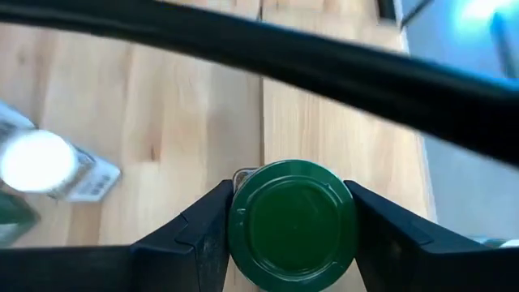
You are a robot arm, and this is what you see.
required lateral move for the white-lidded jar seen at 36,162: left
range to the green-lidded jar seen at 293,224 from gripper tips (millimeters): 27
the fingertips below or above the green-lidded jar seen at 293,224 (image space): above
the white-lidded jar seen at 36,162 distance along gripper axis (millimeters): 75
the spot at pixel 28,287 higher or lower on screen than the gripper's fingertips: lower
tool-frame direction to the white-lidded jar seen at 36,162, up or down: down
